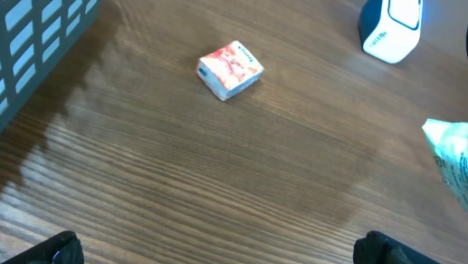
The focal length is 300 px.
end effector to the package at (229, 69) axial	11.2 inches.
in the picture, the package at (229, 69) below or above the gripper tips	Above.
